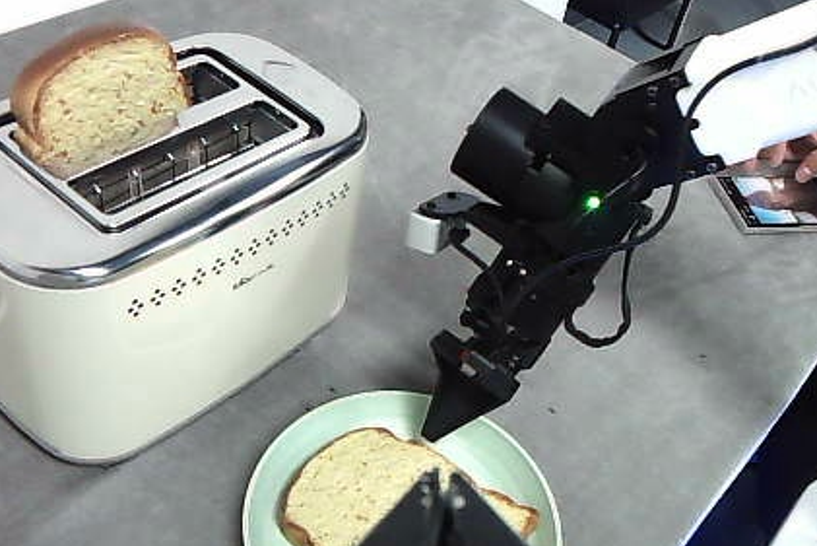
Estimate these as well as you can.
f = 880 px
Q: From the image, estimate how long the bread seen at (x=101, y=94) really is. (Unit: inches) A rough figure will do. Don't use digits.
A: Four inches
